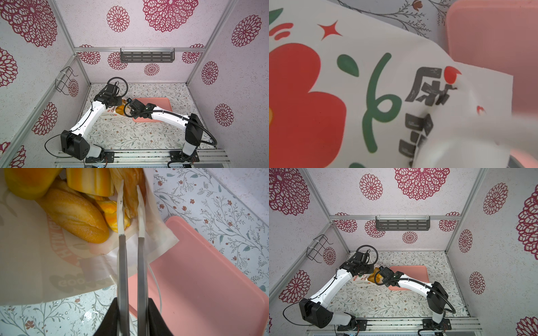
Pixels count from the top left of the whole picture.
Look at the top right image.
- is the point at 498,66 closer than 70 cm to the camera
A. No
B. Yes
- B
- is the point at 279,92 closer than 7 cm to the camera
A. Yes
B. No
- B
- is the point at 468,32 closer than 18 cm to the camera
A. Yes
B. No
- B
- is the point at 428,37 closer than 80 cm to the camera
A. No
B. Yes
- B
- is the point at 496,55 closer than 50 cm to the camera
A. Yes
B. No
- A
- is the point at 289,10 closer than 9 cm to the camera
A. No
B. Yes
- A
